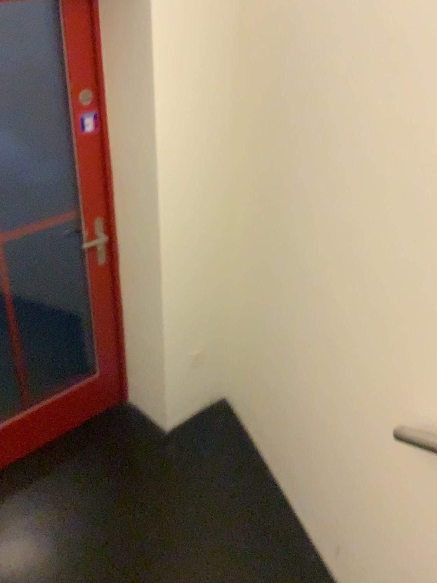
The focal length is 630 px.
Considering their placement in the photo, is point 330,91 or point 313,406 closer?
point 330,91

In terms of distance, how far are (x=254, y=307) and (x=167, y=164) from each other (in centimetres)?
76

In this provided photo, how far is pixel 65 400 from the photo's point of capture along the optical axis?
306cm

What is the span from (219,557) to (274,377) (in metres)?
0.73

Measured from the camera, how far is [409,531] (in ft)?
6.17

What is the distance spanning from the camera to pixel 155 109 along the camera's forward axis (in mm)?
2243

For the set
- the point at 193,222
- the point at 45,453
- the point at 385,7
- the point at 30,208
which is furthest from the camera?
the point at 30,208

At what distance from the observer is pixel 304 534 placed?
103 inches

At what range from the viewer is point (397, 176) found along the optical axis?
159cm

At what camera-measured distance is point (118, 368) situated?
3.17m

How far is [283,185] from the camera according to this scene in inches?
87.2

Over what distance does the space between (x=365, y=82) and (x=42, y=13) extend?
1.99 metres

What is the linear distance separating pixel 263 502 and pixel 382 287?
1.39m

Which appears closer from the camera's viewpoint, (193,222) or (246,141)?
(246,141)

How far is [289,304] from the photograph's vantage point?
2353 mm

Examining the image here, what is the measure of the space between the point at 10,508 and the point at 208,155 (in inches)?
67.6

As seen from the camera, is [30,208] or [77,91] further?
[30,208]

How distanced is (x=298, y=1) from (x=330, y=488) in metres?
1.67

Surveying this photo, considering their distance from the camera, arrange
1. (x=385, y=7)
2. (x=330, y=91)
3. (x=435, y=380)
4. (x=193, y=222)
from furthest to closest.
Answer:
(x=193, y=222), (x=330, y=91), (x=435, y=380), (x=385, y=7)

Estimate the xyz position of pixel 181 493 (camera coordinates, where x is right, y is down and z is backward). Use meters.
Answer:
(-0.16, 0.88, -2.80)

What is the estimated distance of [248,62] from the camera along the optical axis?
91.0 inches

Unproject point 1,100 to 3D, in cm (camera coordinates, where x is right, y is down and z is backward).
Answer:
(-117, -103, -328)

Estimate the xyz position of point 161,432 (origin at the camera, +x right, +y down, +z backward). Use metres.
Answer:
(-0.28, 0.69, -3.11)
